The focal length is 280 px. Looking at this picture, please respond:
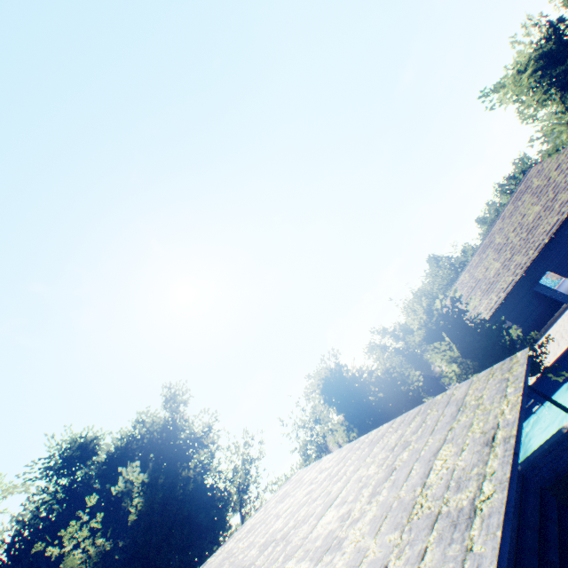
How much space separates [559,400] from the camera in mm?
16219

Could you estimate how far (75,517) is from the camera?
3375cm

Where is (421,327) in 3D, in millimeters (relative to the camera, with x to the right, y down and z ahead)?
(5526, 1735, 11445)

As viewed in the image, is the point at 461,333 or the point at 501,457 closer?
the point at 501,457

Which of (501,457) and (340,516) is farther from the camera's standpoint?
(340,516)

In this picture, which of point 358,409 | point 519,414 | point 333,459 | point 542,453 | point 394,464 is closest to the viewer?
point 519,414

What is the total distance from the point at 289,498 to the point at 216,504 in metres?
29.6

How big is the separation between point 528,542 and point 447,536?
2.62m

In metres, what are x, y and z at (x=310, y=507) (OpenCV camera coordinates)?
(0.47, 3.97, 5.05)

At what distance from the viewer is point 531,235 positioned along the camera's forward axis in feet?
79.0

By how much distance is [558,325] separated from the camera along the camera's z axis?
19953 millimetres

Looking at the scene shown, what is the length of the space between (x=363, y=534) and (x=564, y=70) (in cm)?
1205

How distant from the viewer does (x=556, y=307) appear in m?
23.0

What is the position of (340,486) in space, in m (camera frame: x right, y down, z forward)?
(0.97, 3.51, 4.91)

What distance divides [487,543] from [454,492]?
78 cm

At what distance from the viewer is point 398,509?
299cm

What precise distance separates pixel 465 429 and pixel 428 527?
5.12 ft

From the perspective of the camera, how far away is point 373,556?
260cm

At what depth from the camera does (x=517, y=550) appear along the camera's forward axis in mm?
3443

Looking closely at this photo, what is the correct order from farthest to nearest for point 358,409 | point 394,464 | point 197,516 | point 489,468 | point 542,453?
point 197,516, point 358,409, point 542,453, point 394,464, point 489,468

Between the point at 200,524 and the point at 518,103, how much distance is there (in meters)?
43.0

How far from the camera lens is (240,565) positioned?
4867 millimetres

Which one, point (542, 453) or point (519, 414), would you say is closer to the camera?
point (519, 414)
